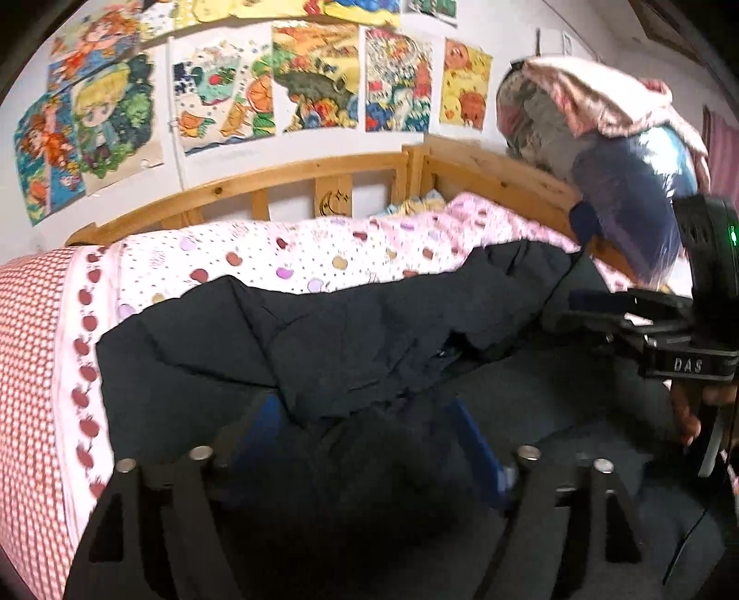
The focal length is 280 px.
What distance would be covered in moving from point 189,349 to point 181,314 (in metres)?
0.031

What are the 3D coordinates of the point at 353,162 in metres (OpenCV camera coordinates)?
(-0.036, -0.469, 0.743)

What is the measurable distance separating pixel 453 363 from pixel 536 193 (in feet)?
1.873

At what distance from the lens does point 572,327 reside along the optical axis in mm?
153

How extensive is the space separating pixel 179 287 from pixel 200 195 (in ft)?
1.691

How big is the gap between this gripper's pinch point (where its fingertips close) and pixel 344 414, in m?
0.050

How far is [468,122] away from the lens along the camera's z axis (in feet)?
2.825

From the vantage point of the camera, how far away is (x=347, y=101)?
65.3cm

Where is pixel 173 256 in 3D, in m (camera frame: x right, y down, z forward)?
(-0.205, -0.070, 0.249)

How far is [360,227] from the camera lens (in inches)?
14.24

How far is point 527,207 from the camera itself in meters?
0.566

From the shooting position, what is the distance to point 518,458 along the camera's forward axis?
0.225ft

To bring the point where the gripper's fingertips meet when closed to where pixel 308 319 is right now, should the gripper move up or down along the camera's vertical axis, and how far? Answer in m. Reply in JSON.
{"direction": "up", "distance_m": 0.037}

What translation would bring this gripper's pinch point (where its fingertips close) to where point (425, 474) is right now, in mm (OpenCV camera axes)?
(30, 42, -3)

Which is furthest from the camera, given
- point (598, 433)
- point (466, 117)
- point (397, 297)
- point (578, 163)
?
point (466, 117)

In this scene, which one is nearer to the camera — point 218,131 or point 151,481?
point 151,481

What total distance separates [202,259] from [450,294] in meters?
0.256

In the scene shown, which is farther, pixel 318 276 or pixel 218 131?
pixel 218 131

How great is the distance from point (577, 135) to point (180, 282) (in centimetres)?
63.3

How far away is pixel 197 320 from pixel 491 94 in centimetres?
128.6

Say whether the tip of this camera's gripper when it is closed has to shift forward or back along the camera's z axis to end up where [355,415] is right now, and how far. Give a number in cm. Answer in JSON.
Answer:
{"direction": "forward", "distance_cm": 4.3}

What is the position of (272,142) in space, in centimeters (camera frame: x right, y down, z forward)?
(-25.6, -49.7, 64.3)

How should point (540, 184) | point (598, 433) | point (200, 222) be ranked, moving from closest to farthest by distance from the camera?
1. point (598, 433)
2. point (540, 184)
3. point (200, 222)

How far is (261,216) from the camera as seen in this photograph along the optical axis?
729 millimetres

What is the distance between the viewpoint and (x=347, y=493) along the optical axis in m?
0.126

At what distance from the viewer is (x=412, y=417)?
0.552 ft

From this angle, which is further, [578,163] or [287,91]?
[287,91]
